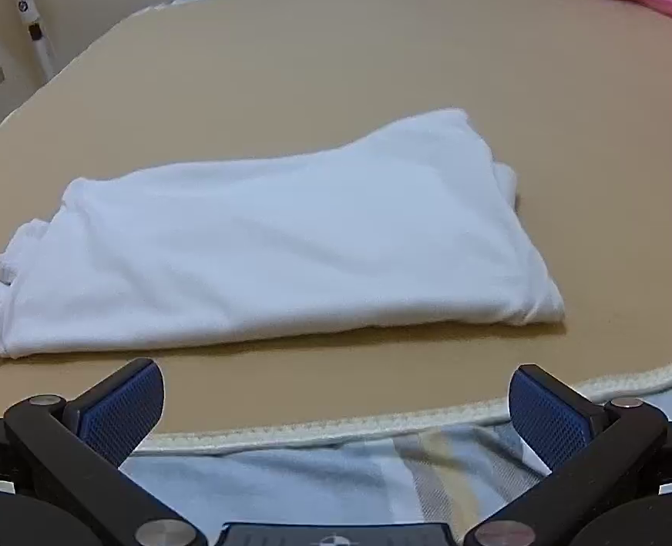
Need depth of pixel (370,392) from the camera.
1) 2.090 m
2) 0.346 m
3) 0.630 m
4) 1.147 m
2)

Estimate the distance that separates pixel (370,392) and pixel (83,275).
1) 0.246 m
2) 0.487 m
1)

Let me know whether pixel (24,26) is farther from the camera than 0.8 m.
1) No
2) Yes
2)

does pixel (83,275) exceed 0.25 m in distance from the camera
1) No
2) Yes
2)

depth of pixel (533,102)
1) 0.427 m
2) 1.378 m
3) 0.631 m
4) 0.933 m
3)

Along the viewing direction, how far away is pixel (451,467)?
1) 0.179 m
2) 0.294 m
2)

Tell me how far into the scene pixel (184,59) sits, measured from the camera.
1) 1.692 m
2) 0.995 m
3) 0.584 m
4) 2.879 m
2)

